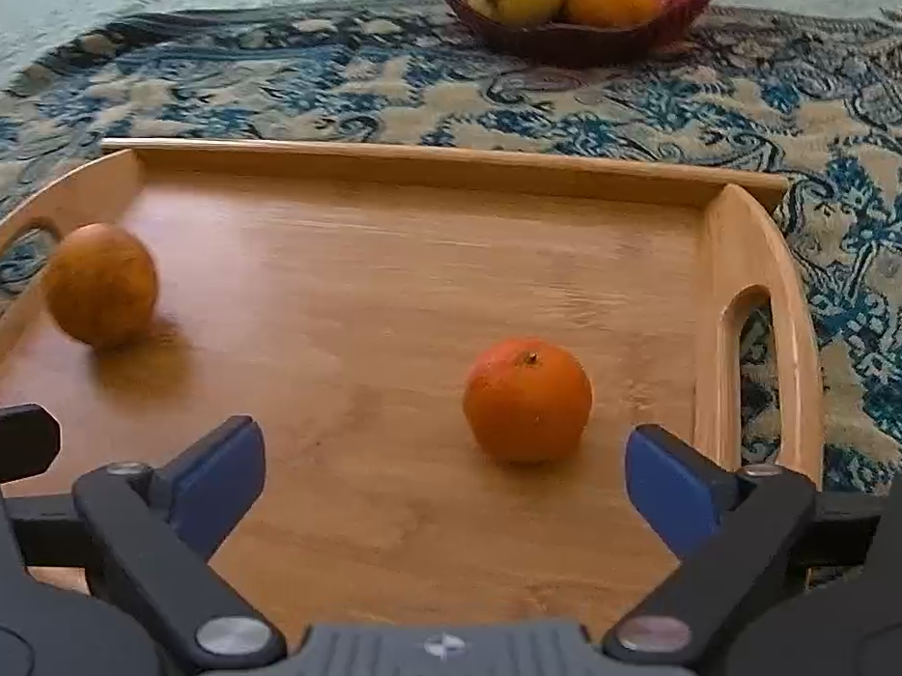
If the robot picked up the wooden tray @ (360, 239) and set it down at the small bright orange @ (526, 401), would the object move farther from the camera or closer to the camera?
Closer.
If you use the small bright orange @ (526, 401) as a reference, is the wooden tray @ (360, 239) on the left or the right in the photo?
Left.
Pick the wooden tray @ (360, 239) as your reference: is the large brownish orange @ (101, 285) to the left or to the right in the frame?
Left.
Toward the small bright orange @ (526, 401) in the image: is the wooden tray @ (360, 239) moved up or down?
Down.
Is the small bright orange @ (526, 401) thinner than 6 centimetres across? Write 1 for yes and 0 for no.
1
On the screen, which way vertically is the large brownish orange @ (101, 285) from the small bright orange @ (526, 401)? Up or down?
Up.
